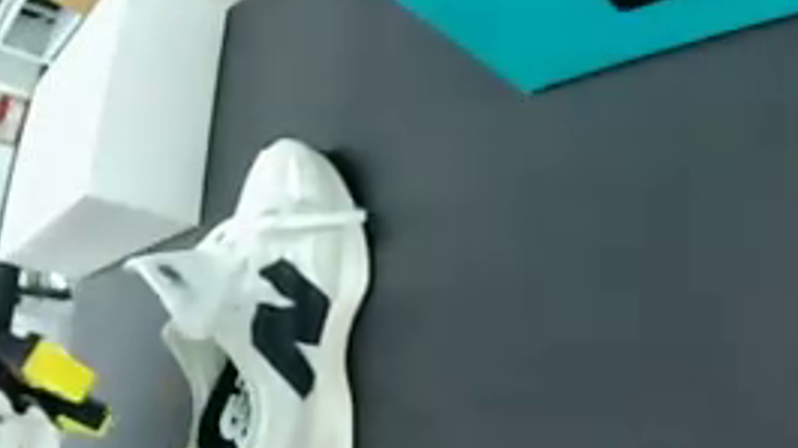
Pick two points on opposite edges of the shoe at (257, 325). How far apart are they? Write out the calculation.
Actual span ≈ 14.5 cm
Edges: (165, 341), (358, 309)
Apparent span = √((358 - 165)² + (341 - 309)²) = 196 px
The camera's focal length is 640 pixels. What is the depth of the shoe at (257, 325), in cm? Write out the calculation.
Distance = focal length × actual span / apparent span = 640 × 14.5 / 196 = 47.3 cm
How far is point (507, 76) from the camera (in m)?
0.381
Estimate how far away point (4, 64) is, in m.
4.364
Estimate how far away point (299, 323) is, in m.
0.450
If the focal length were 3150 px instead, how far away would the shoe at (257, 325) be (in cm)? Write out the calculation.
Distance = focal length × actual span / apparent span = 3150 × 14.5 / 196 = 233.0 cm
